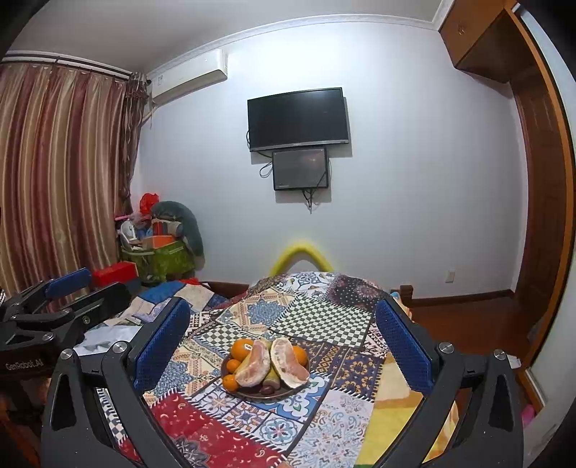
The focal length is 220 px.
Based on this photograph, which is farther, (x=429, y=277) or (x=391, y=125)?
(x=429, y=277)

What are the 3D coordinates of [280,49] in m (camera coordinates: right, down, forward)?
(-0.005, -1.567, 1.344)

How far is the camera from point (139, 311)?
945 millimetres

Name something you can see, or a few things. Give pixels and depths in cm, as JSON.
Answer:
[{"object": "wall-mounted television", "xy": [298, 119], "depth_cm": 141.0}]

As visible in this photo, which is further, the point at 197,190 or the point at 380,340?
the point at 197,190

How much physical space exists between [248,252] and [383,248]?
1.06 metres

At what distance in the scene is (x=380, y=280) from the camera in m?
1.58

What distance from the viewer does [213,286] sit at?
1225 mm

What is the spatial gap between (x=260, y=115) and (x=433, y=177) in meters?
1.36

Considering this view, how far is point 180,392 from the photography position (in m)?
0.33

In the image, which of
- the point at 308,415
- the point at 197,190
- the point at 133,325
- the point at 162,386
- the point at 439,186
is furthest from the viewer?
the point at 197,190

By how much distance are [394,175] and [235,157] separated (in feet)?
3.95

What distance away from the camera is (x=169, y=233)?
68.18 inches

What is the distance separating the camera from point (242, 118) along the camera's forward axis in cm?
157.8

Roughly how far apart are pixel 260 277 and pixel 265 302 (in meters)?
1.11

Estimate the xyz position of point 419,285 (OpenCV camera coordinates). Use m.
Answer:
(1.102, 0.374, 1.507)

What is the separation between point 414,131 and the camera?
126.1 cm

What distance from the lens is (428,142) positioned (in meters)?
1.25
